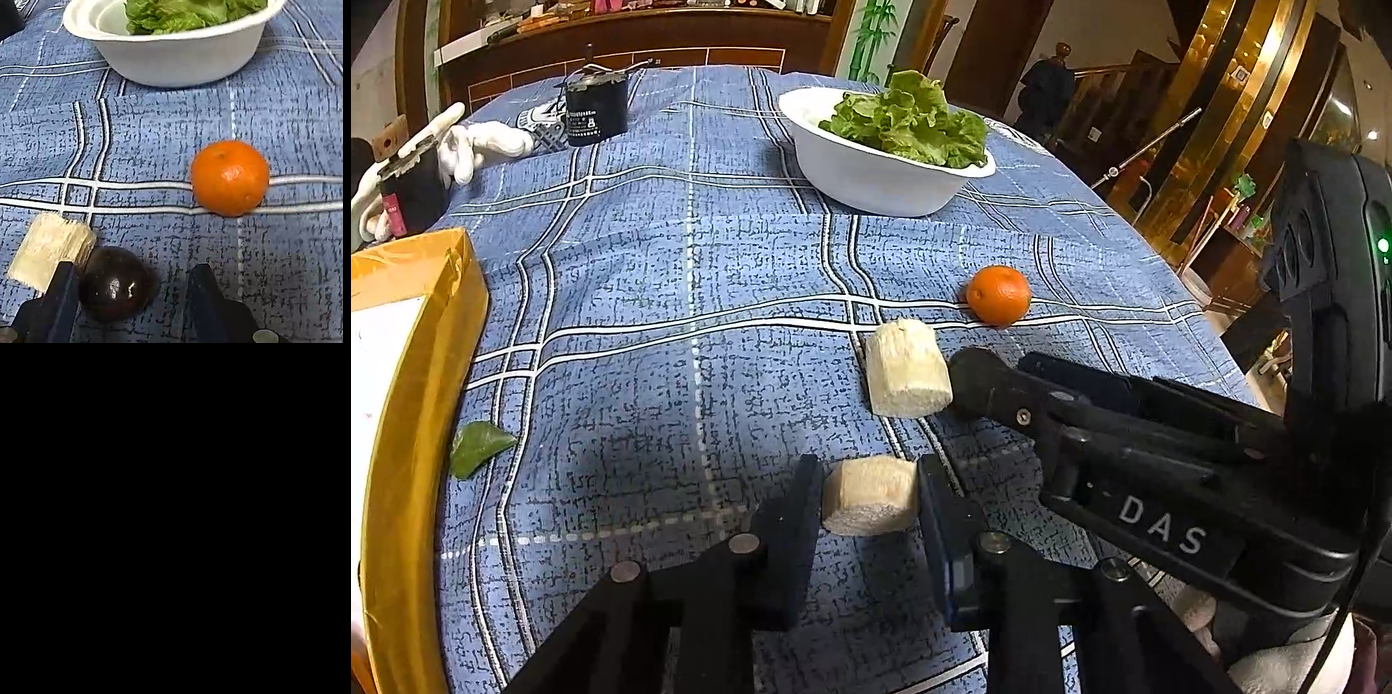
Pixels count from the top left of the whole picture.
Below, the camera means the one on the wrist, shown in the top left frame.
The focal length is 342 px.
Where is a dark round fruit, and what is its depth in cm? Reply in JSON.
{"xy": [115, 289], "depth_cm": 11.6}
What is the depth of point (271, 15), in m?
0.156
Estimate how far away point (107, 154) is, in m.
0.186
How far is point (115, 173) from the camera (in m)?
0.176
